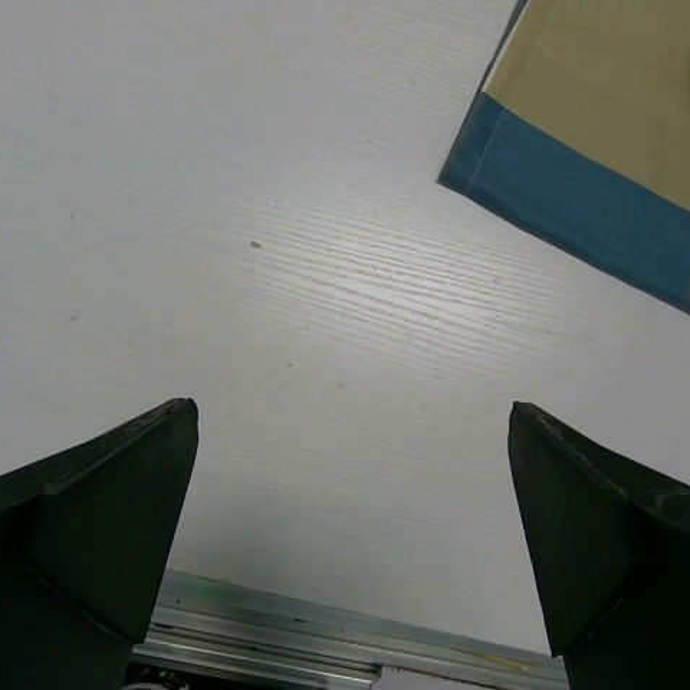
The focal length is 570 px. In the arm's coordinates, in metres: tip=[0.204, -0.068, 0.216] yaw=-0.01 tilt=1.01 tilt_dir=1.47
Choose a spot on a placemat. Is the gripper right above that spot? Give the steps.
Placemat: at (603, 140)
Spot straight below the gripper: (319, 415)
Error right in the picture ≈ 0.189 m
Error up in the picture ≈ 0.185 m
Picture right, in the arm's axes = (cos(yaw), sin(yaw)) = (cos(-0.01), sin(-0.01)) = (1.000, -0.010)
Picture up, in the arm's axes = (-sin(yaw), cos(yaw)) = (0.010, 1.000)
Move = error right × picture right + error up × picture up = 0.189 × (1.000, -0.010) + 0.185 × (0.010, 1.000) = (0.191, 0.183) m
New position = tip + move = (0.204, -0.068) + (0.191, 0.183) = (0.395, 0.115) m
Distance to move = √(0.191² + 0.183²) = 0.265 m
Lined up (within 0.02 m)? 0.265 ≥ 0.02, so no
